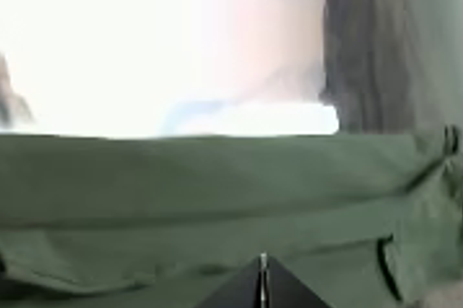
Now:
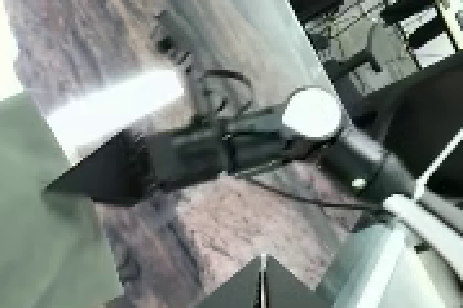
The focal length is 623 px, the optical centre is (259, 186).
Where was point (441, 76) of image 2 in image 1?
out of view
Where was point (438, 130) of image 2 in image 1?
out of view
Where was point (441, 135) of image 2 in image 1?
out of view
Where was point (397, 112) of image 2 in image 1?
out of view
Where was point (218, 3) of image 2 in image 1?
out of view
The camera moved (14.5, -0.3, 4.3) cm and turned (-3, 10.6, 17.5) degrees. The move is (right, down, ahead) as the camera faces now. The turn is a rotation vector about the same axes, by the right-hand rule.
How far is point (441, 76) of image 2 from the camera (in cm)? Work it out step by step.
In image 1: out of view, so can't triangulate
Estimated depth ≈ 167.5 cm
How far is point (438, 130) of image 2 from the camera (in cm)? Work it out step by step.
In image 1: out of view, so can't triangulate
Estimated depth ≈ 173.2 cm
